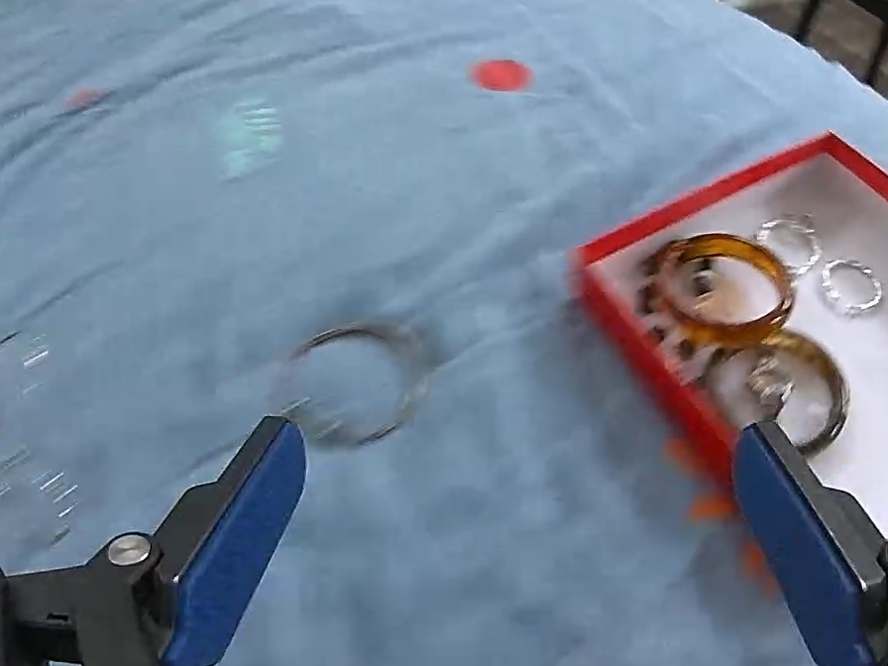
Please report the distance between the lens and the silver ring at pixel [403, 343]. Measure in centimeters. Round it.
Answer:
30 cm.
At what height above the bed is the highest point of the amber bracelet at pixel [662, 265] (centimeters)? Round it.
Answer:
2 cm.
